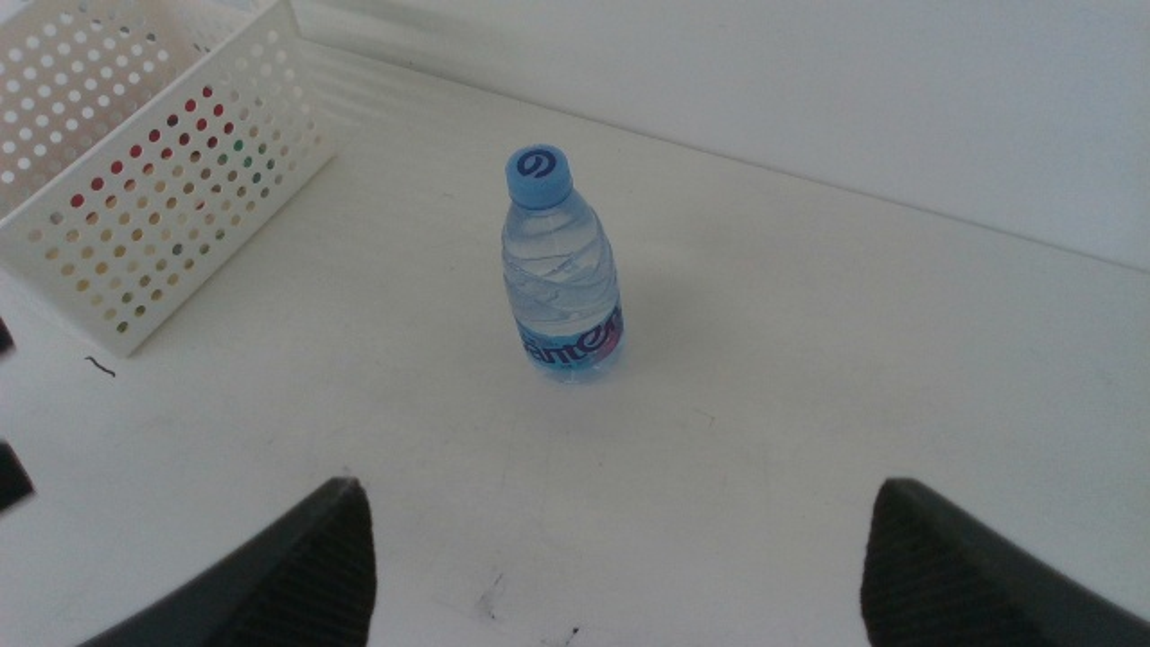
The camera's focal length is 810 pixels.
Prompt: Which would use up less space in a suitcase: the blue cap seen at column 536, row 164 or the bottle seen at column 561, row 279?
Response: the blue cap

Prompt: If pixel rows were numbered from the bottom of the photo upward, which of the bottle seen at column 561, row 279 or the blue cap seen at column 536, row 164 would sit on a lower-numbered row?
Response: the bottle

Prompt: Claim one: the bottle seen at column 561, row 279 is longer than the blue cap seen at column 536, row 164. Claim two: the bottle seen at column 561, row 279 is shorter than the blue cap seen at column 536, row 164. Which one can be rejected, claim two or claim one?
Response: claim two

